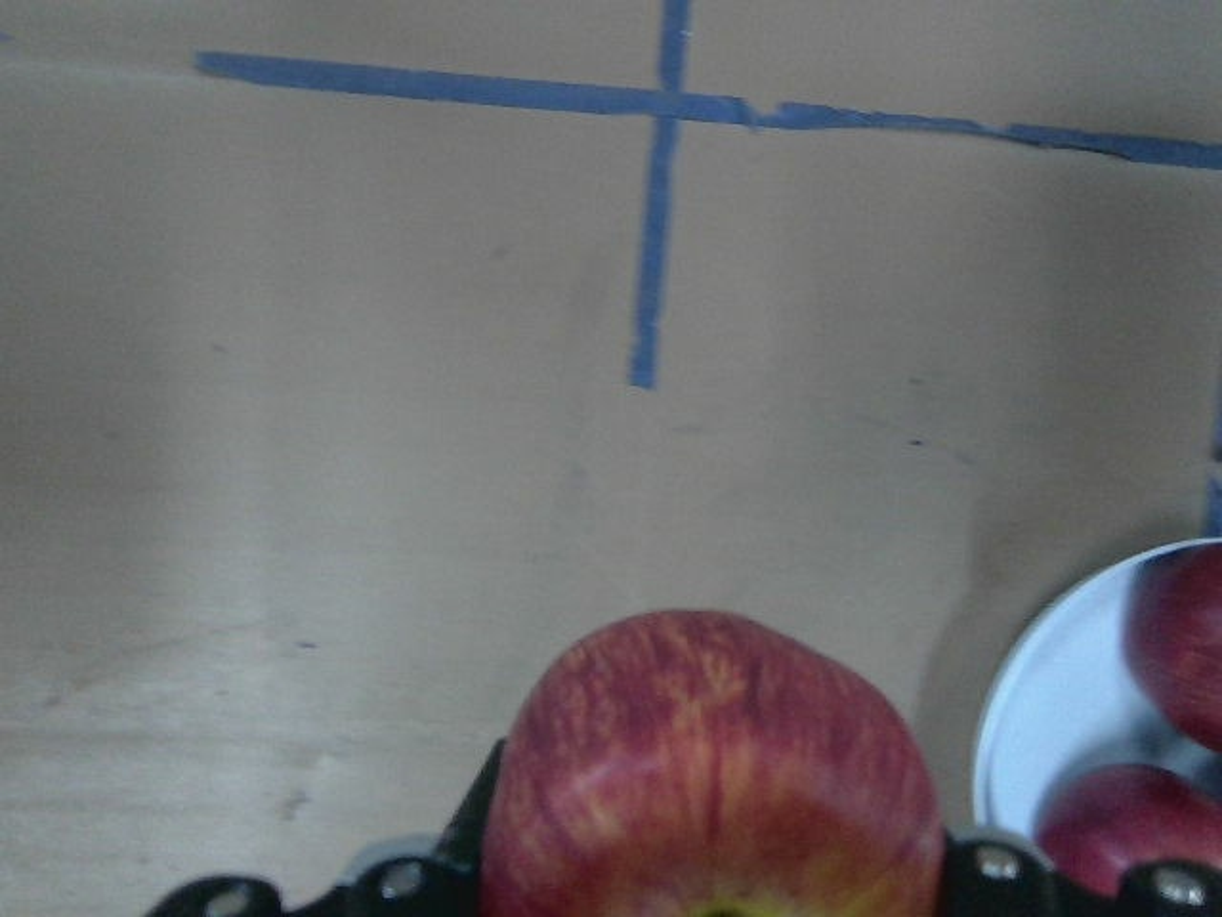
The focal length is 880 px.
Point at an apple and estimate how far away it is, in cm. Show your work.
Position in the image: (701, 768)
Endpoints: (503, 763), (923, 763)
Apparent size = 923 − 503 = 420 px
True size ≈ 6.0 cm
Depth = focal length × true size ÷ apparent size = 880 × 6.0 ÷ 420 = 12.6 cm
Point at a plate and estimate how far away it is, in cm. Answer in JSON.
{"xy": [1066, 711], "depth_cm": 34.8}
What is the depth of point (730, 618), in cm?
14.3
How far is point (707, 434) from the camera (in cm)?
33.2
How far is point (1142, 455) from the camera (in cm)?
34.8
